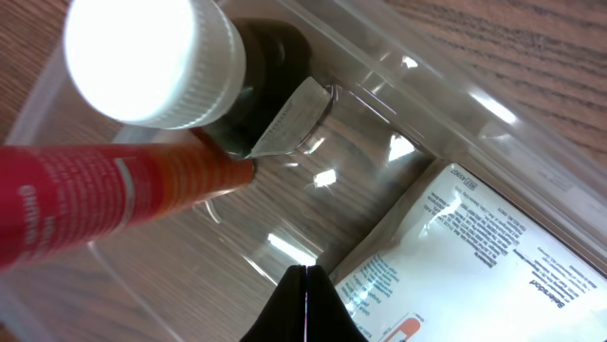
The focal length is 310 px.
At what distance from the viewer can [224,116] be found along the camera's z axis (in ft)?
0.270

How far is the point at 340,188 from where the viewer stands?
0.167 meters

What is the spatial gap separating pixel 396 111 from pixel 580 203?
0.095 meters

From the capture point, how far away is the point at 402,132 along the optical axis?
0.157m

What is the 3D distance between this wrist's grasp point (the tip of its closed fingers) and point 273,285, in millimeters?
93

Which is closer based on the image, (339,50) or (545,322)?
(545,322)

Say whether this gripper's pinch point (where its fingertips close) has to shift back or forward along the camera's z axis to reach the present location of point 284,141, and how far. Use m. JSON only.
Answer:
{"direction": "forward", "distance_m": 0.029}

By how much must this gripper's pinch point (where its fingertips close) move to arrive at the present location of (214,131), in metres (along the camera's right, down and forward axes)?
(-0.025, -0.046, -0.003)

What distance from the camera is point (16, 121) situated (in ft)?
0.683

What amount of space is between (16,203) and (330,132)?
0.129 meters

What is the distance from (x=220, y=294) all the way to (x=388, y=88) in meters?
0.154

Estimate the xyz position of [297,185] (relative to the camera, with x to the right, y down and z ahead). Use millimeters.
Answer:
(-2, 9, 171)

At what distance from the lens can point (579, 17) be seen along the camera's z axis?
136mm

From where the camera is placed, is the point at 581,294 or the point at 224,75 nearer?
the point at 224,75

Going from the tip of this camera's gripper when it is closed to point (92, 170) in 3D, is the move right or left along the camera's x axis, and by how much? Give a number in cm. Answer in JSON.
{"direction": "left", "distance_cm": 5.4}

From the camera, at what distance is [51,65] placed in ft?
0.648

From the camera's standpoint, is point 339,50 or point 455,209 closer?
point 455,209

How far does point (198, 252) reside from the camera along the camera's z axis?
0.189 metres

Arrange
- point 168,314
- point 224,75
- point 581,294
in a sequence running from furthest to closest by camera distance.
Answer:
point 168,314 > point 581,294 > point 224,75

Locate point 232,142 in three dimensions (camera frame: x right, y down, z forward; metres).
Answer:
(-0.022, -0.009, 0.099)

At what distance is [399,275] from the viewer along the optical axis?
0.122m

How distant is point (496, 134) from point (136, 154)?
6.12 inches

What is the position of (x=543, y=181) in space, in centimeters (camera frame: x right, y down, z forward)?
(11.6, 0.6, 14.6)

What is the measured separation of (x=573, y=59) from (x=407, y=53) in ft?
0.237

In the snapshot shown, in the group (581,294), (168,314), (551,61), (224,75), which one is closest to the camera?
(224,75)

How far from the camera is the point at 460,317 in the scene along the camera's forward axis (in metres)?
0.119
